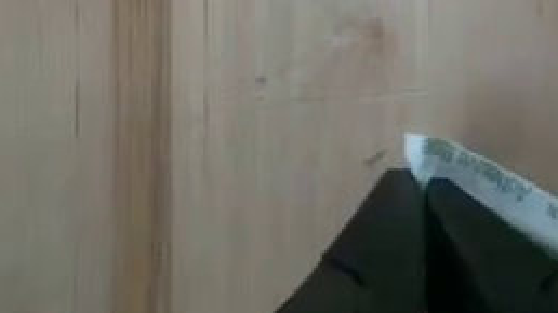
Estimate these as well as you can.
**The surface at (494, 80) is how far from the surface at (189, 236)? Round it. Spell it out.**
two inches

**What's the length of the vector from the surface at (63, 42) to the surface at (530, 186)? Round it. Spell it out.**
three inches

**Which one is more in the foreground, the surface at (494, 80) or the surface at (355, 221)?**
the surface at (355, 221)

